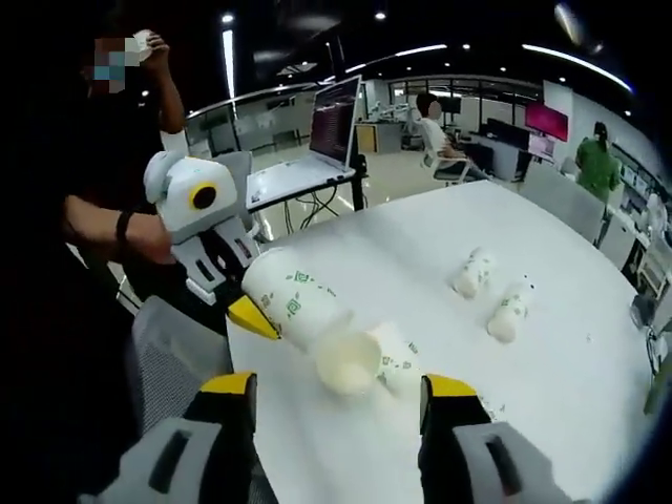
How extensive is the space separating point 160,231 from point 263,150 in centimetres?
614.8

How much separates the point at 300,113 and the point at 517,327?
21.192 feet

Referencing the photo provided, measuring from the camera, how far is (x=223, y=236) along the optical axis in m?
0.199

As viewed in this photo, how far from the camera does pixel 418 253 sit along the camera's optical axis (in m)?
0.485

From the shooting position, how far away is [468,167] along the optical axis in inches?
61.69

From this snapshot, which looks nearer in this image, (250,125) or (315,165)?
(315,165)

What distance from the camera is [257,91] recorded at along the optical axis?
4.180 meters

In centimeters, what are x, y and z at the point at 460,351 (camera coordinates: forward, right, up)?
(29.2, 19.5, -12.8)

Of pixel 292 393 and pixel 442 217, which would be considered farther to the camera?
pixel 442 217

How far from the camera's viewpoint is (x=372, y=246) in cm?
52.7

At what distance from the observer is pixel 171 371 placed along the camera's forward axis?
228 mm

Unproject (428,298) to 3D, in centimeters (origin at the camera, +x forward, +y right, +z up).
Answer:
(38.3, 17.1, -5.4)

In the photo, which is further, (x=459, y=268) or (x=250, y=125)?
(x=250, y=125)

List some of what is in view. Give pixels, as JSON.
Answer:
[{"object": "table", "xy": [546, 410]}]

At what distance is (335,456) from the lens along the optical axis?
0.672ft

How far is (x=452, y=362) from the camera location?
0.925 ft

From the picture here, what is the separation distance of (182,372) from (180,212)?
0.243m

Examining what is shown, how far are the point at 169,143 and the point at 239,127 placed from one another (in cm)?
200.3
